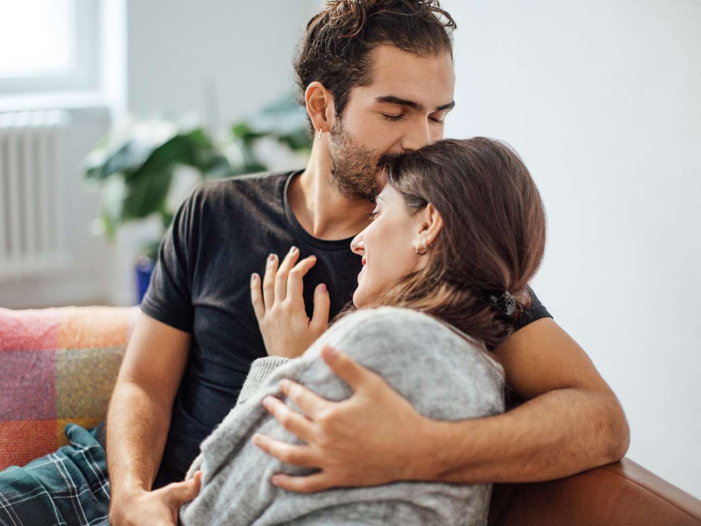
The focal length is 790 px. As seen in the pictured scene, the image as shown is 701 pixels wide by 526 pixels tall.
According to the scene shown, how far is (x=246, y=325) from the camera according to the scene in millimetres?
1497

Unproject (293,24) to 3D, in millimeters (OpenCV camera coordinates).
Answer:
(-254, -1066, 3536)

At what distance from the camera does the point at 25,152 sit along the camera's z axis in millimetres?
3339

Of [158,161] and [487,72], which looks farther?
[158,161]

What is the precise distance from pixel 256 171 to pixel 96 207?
1.23m

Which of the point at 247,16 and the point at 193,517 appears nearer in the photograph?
the point at 193,517

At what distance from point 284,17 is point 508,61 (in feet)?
5.88

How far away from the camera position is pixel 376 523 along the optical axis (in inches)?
38.9

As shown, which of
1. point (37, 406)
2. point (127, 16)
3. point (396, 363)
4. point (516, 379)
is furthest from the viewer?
point (127, 16)

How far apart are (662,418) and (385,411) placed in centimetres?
87

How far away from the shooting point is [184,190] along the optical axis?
3.53 m

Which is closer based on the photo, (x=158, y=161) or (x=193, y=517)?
(x=193, y=517)

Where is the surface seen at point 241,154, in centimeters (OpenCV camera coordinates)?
(-38, -38, 276)

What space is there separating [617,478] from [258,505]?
1.65 ft

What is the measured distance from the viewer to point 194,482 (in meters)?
1.13

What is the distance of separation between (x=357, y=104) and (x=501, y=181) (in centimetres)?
42

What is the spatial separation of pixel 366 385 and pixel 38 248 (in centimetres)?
290

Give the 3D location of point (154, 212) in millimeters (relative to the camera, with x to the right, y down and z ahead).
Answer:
(-683, -175, 2748)

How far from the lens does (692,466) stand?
1547 millimetres

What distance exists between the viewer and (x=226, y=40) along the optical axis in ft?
11.3

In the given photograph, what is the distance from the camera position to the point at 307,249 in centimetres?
150

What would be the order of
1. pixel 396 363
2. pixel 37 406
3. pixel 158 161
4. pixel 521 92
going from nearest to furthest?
pixel 396 363 → pixel 37 406 → pixel 521 92 → pixel 158 161

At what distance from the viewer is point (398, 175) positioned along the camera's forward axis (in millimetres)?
1255
